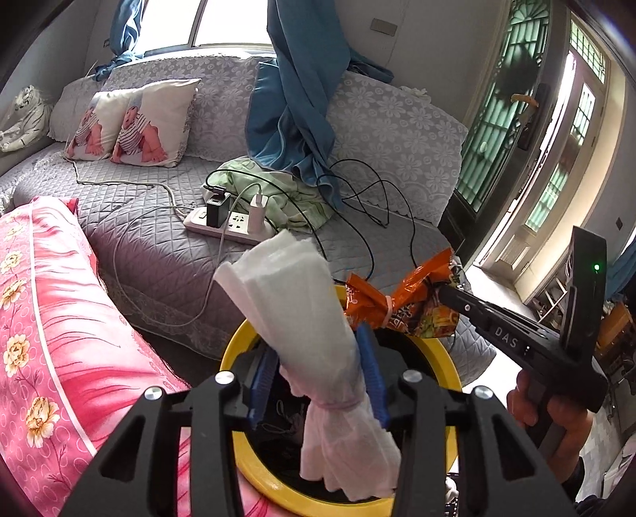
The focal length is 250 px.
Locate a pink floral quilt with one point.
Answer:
(47, 318)

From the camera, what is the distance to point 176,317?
466 millimetres

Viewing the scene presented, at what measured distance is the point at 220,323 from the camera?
44.6 cm

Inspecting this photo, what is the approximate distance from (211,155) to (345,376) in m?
0.998

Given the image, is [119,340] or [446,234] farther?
[446,234]

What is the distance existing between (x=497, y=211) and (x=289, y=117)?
0.829 m

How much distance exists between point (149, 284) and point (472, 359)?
2.348ft

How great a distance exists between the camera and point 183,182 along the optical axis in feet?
2.109

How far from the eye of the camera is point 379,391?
0.070 meters

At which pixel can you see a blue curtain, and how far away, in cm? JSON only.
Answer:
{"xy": [301, 111], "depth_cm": 64.5}

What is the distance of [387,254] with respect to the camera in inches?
23.84

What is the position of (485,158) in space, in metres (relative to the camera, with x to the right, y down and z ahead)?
(0.775, -0.524, 0.852)

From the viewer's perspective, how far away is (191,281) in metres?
0.412

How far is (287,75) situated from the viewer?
0.615m

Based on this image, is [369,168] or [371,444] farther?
[369,168]

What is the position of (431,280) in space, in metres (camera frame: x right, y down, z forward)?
(0.107, 0.010, 0.213)

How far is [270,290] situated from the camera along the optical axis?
0.092 meters

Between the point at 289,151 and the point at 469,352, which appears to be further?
the point at 289,151

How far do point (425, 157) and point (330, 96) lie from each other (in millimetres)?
401
